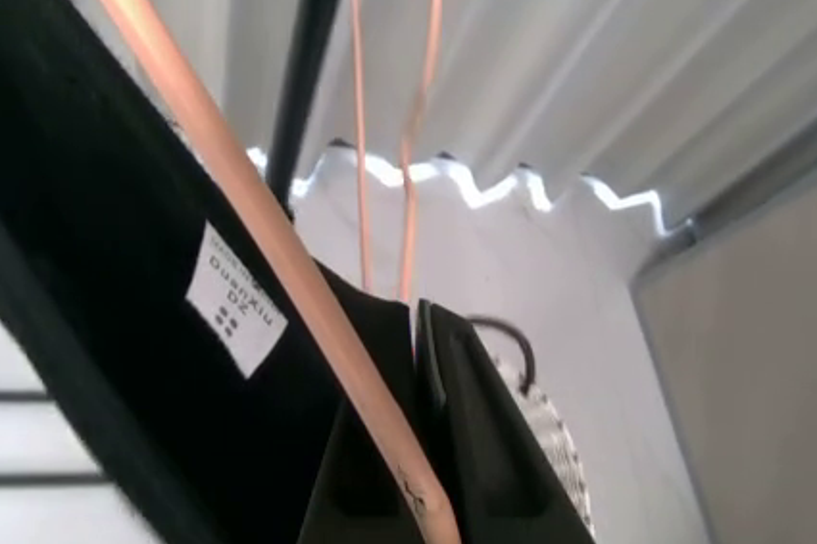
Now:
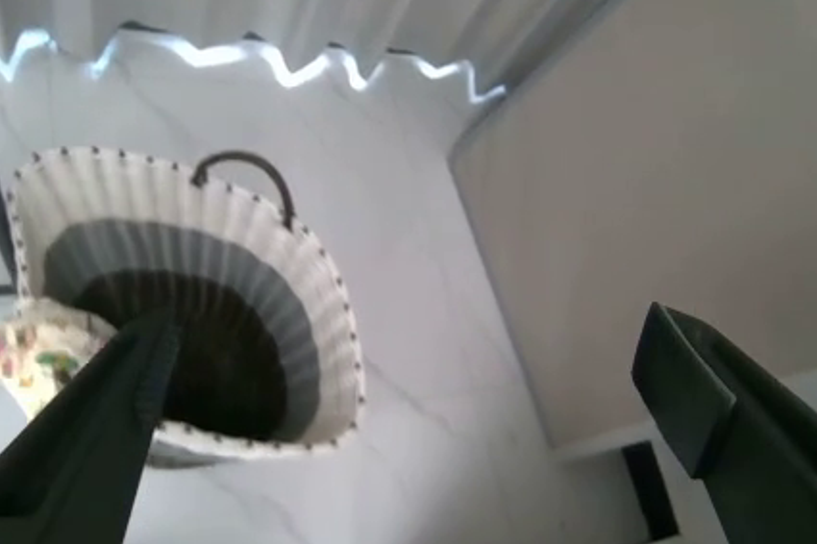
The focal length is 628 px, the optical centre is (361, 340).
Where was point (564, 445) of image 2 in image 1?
out of view
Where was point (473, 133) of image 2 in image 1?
[661, 267]
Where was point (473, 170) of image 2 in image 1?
[662, 304]
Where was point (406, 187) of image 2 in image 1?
[588, 316]
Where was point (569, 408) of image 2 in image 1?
out of view
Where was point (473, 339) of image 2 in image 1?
[654, 487]
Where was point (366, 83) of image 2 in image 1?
[551, 205]
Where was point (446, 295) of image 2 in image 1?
[627, 435]
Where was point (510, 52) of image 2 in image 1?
[707, 184]
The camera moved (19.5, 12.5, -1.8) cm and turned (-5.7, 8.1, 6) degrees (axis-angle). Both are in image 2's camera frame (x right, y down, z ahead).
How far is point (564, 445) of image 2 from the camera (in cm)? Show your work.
In image 1: out of view, so can't triangulate
Depth ≈ 140.4 cm
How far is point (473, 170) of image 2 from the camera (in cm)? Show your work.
In image 1: (662, 304)
Lens distortion: small
Without the rotation = (662, 304) rotated by (5.7, -8.1, -6) degrees = (554, 219)
Parallax in x = 554 - 473 = 81 px
Pixels from centre = 554 - 361 = 193 px
Depth = (focal length × move right - pixels from centre × move ahead) / parallax = (628 × 19.5 - 193 × (-1.8)) / 81 = (12246 - (-347.4)) / 81 = 12593.4 / 81 = 155.5 cm
